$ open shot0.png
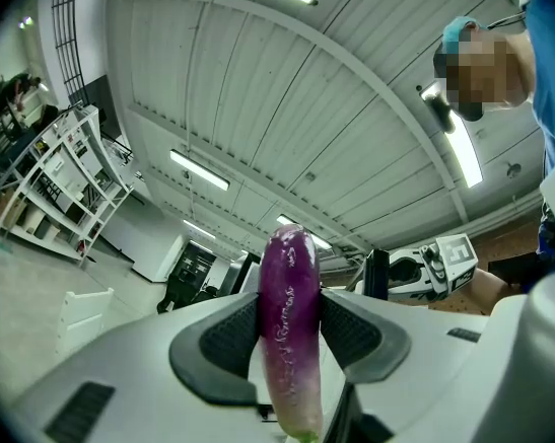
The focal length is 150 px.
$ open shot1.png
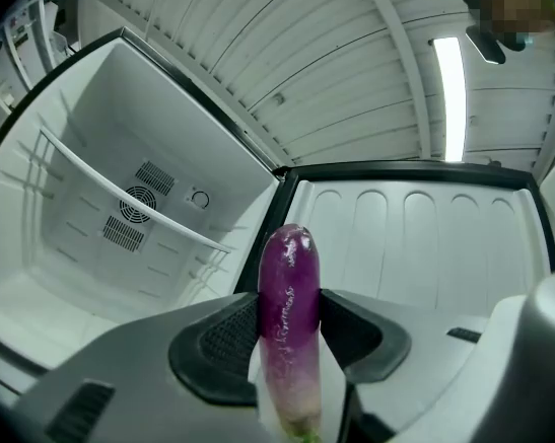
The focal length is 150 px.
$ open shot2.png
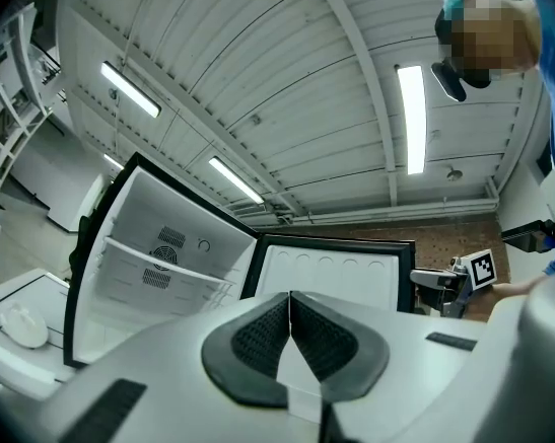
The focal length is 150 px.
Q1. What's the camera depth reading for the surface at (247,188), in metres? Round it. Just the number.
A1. 2.6

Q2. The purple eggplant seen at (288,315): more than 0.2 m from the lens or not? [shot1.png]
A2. Nope.

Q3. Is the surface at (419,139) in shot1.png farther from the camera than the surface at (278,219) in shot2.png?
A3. Nope.

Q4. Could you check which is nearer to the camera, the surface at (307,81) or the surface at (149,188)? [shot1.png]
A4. surface at (149,188)

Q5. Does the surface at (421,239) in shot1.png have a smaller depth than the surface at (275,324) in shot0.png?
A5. Nope.

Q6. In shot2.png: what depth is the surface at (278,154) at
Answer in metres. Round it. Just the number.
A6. 2.3

